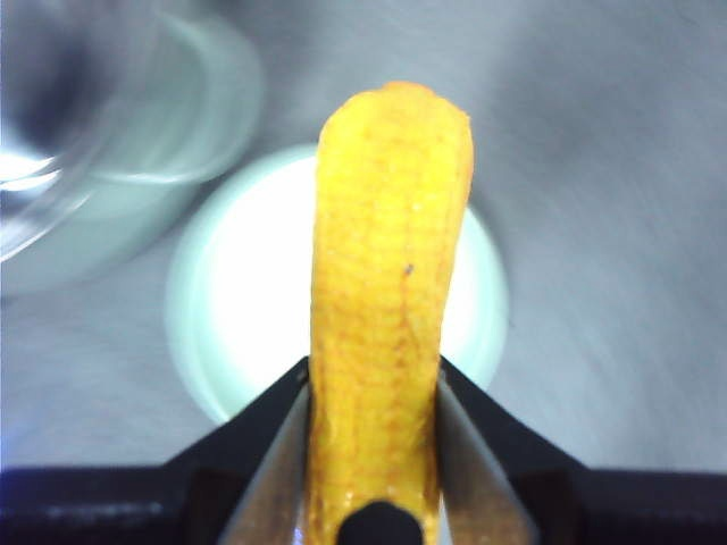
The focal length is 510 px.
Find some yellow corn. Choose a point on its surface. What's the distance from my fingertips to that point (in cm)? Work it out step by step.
Where the fingertips would meet: at (372, 369), depth ~ 13.4 cm
Yellow corn: at (394, 147), depth ~ 10.2 cm
Ahead = object depth - fingertip depth = 10.2 - 13.4 = -3.2 cm
Right of the fingertips ~ 0.5 cm
Down from the fingertips ~ -5.1 cm
Distance = sqrt(ahead**2 + right**2 + down**2) = sqrt((-3.2)**2 + 0.5**2 + (-5.1)**2) = 6.0 cm
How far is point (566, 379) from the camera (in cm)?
36.0
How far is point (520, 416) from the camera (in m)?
0.359
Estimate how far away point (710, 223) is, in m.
0.361
